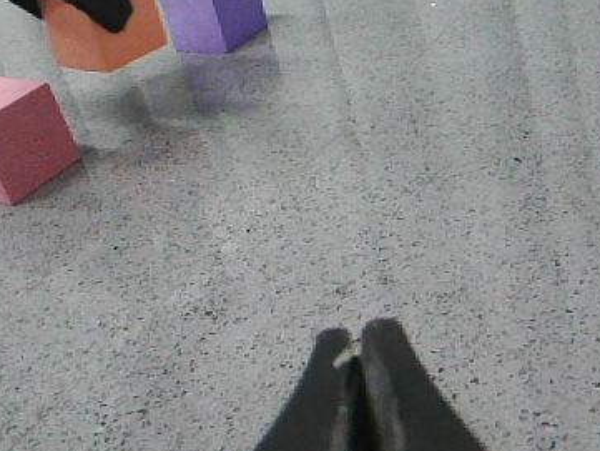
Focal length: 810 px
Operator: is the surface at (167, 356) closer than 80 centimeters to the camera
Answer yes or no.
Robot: yes
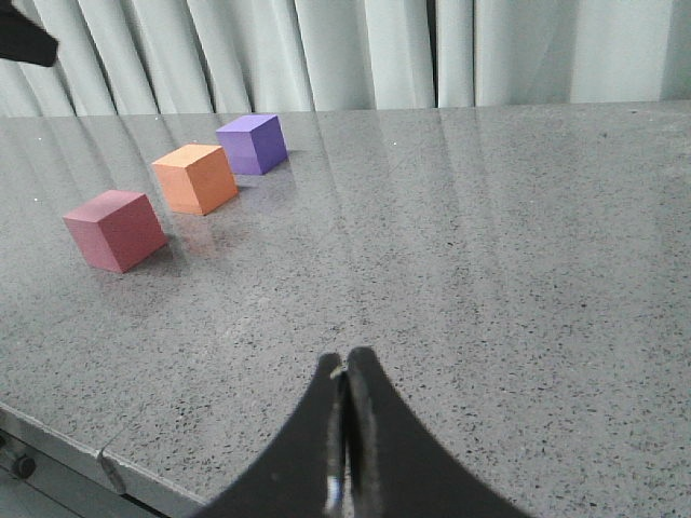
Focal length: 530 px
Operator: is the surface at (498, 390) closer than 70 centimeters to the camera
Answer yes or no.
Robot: yes
